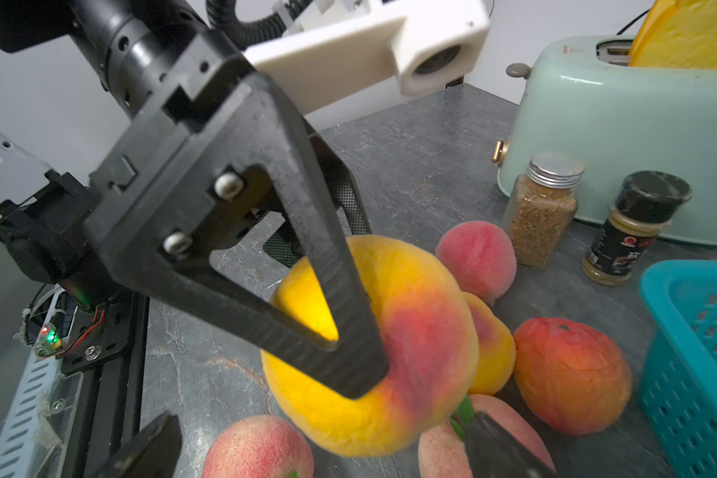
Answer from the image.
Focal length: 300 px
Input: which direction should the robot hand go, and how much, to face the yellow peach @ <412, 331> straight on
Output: Right by 0.027 m, up by 0.021 m
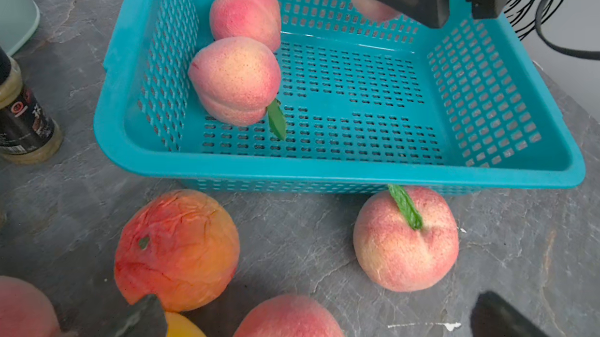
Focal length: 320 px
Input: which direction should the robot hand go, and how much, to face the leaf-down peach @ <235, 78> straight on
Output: Left by 0.064 m, up by 0.002 m
